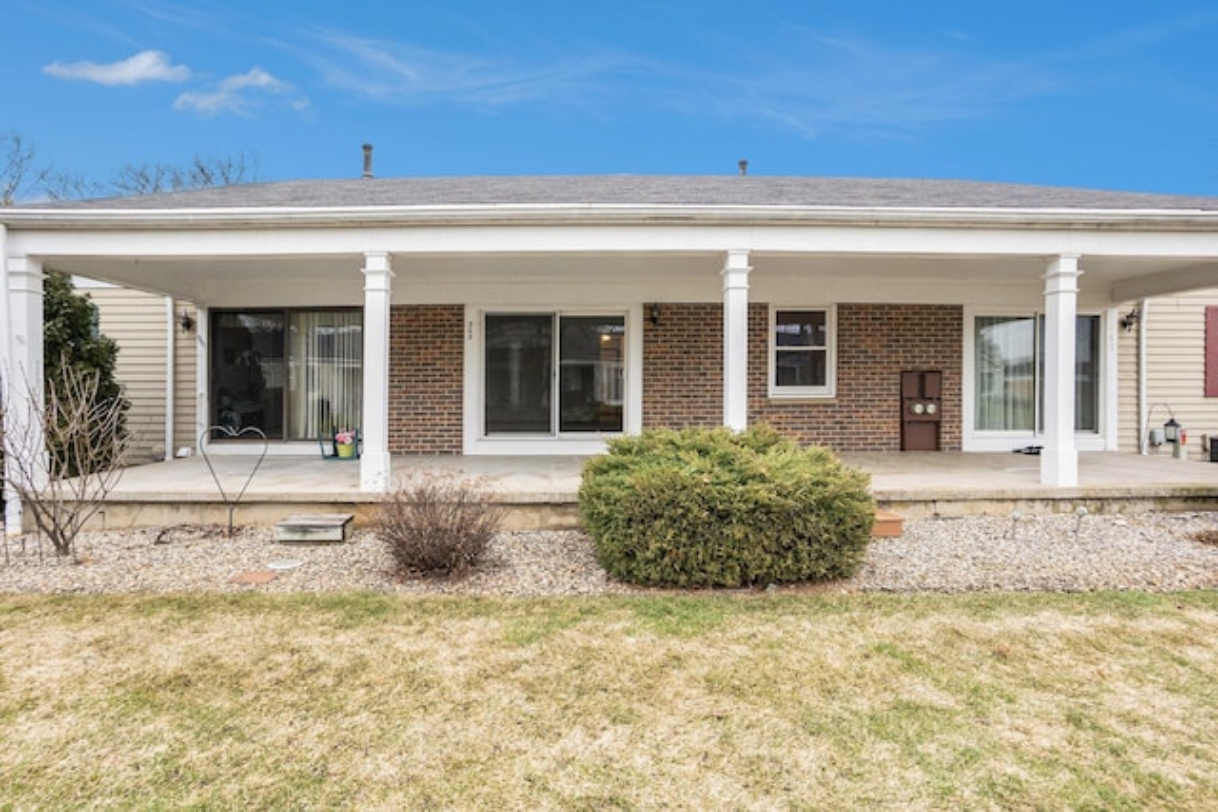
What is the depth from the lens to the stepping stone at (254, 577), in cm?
464.6
